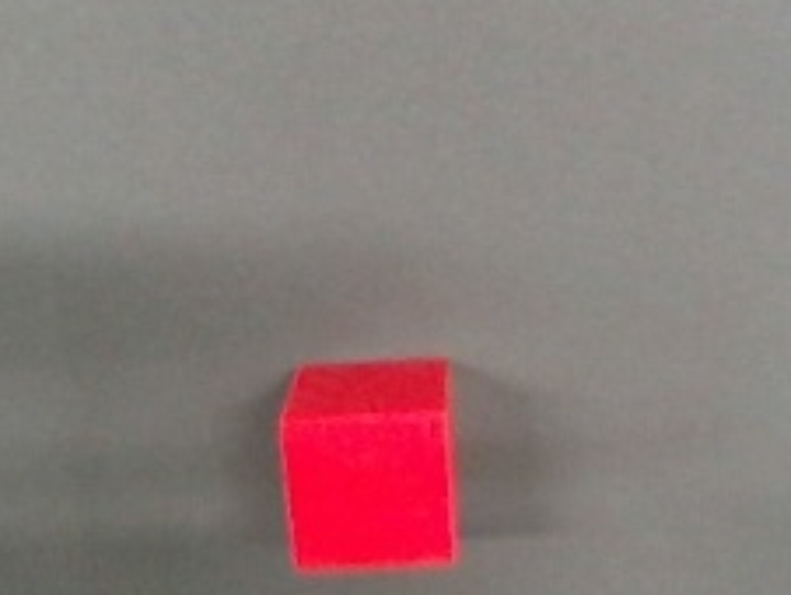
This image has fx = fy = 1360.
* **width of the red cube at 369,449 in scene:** 3.5 centimeters
